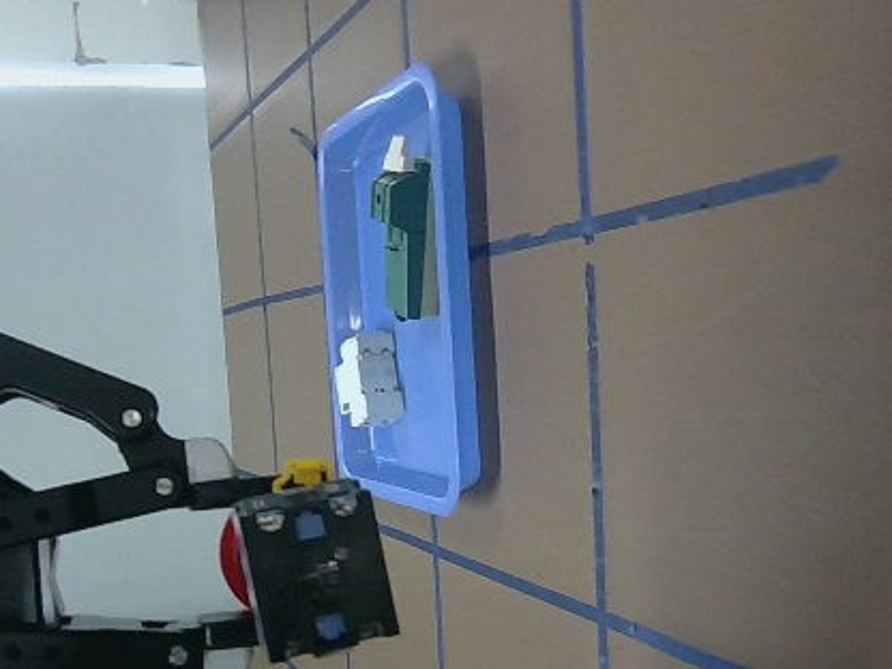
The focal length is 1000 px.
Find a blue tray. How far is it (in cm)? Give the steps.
Pixel: (419, 459)
Endpoints: (386, 86), (409, 505)
Size in the image = √((409 - 386)² + (505 - 86)²) = 420 px
True size ≈ 33.3 cm
Depth = focal length × true size / size in the image = 1000 × 33.3 / 420 = 79.3 cm
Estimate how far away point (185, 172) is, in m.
2.062
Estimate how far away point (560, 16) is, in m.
0.600
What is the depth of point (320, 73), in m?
1.001
